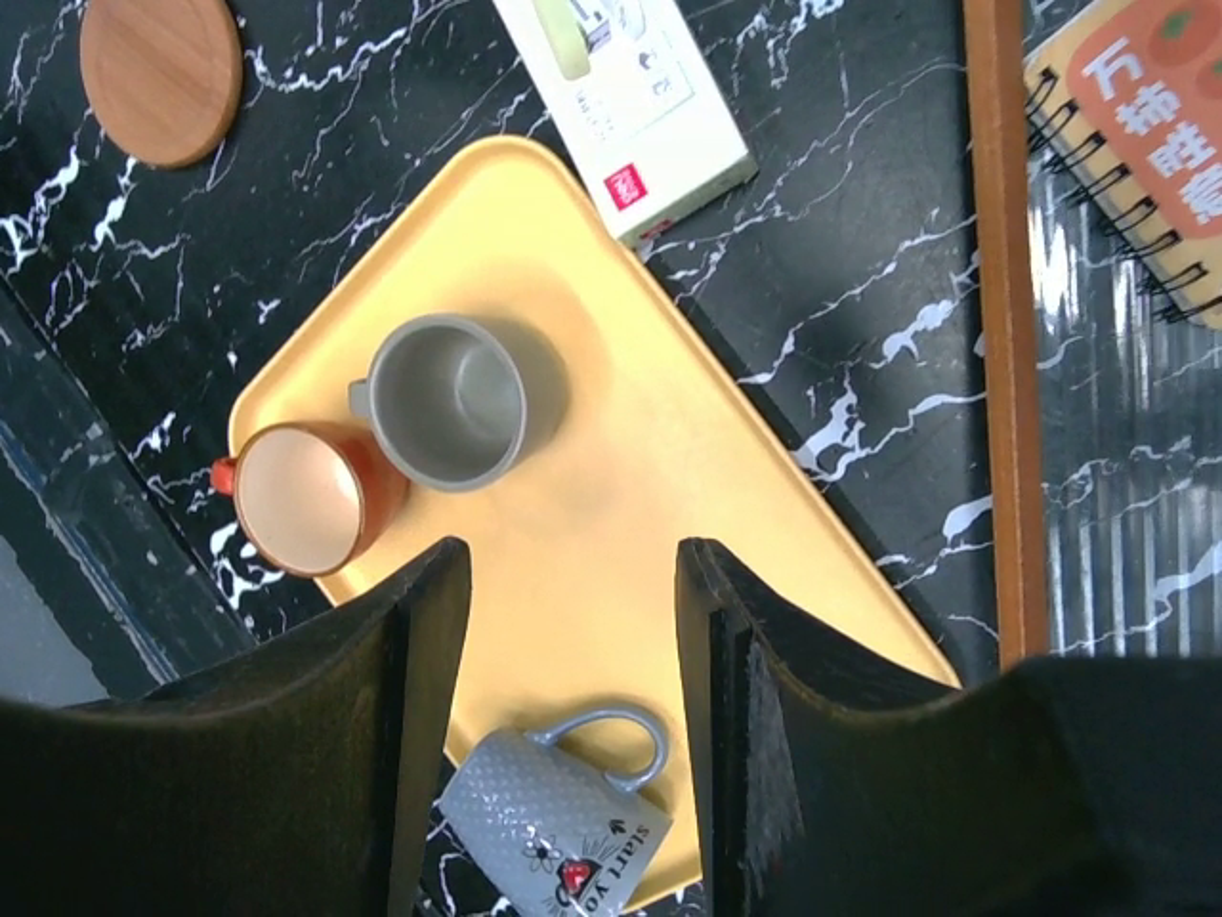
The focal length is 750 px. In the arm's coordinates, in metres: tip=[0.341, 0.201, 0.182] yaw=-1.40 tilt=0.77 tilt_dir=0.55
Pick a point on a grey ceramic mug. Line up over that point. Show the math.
Grey ceramic mug: at (562, 831)
Going straight down, the gripper lands at: (717, 440)
Gap right in the image ≈ -0.049 m
Gap up in the image ≈ -0.155 m
Image right, in the arm's axes = (cos(yaw), sin(yaw)) = (cos(-1.40), sin(-1.40)) = (0.170, -0.985)
Image up, in the arm's axes = (-sin(yaw), cos(yaw)) = (0.985, 0.170)
Move = gap right × image right + gap up × image up = -0.049 × (0.170, -0.985) + (-0.155) × (0.985, 0.170) = (-0.161, 0.022) m
Target = tip + move = (0.341, 0.201) + (-0.161, 0.022) = (0.180, 0.223) m
Length of the move = √((-0.161)² + 0.022²) = 0.162 m
Already lined up (within 0.02 m)? 0.162 ≥ 0.02, so no
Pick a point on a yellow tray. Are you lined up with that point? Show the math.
Yellow tray: at (659, 457)
Going straight down, the gripper lands at: (717, 440)
Gap right in the image ≈ -0.024 m
Gap up in the image ≈ -0.009 m
Image right, in the arm's axes = (cos(yaw), sin(yaw)) = (cos(-1.40), sin(-1.40)) = (0.170, -0.985)
Image up, in the arm's axes = (-sin(yaw), cos(yaw)) = (0.985, 0.170)
Move = gap right × image right + gap up × image up = -0.024 × (0.170, -0.985) + (-0.009) × (0.985, 0.170) = (-0.013, 0.022) m
Target = tip + move = (0.341, 0.201) + (-0.013, 0.022) = (0.328, 0.223) m
Length of the move = √((-0.013)² + 0.022²) = 0.026 m
Lined up (within 0.02 m)? 0.026 ≥ 0.02, so no
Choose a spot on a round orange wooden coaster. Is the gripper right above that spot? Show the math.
Round orange wooden coaster: at (159, 58)
Going straight down, the gripper lands at: (717, 440)
Gap right in the image ≈ -0.259 m
Gap up in the image ≈ 0.163 m
Image right, in the arm's axes = (cos(yaw), sin(yaw)) = (cos(-1.40), sin(-1.40)) = (0.170, -0.985)
Image up, in the arm's axes = (-sin(yaw), cos(yaw)) = (0.985, 0.170)
Move = gap right × image right + gap up × image up = -0.259 × (0.170, -0.985) + 0.163 × (0.985, 0.170) = (0.117, 0.283) m
Target = tip + move = (0.341, 0.201) + (0.117, 0.283) = (0.458, 0.484) m
Length of the move = √(0.117² + 0.283²) = 0.306 m
Lined up (within 0.02 m)? 0.306 ≥ 0.02, so no
